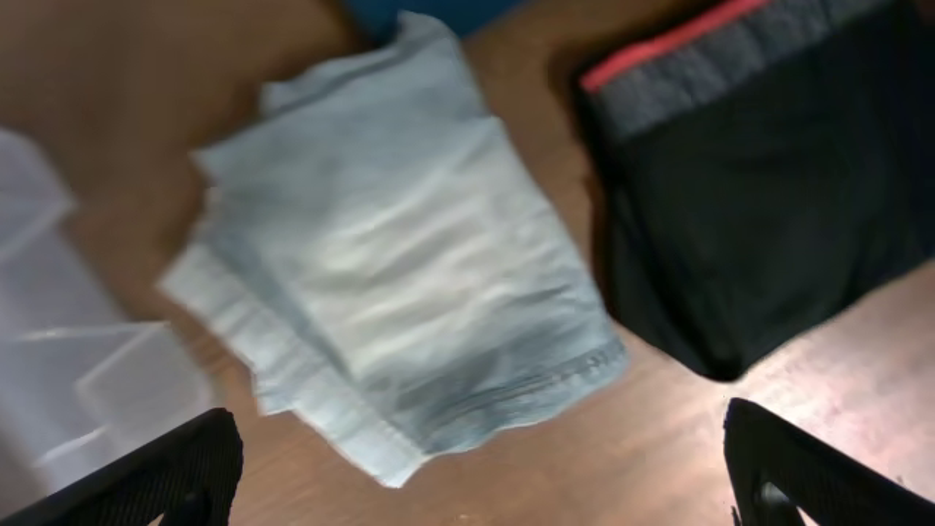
Counting only the direction the gripper points, the black shorts at (760, 161) is ahead of the jaw tips by 8.3 inches.
Lining up the fingers on the black shorts at (760, 161) means moving them 6.9 inches right and 0.3 inches up.
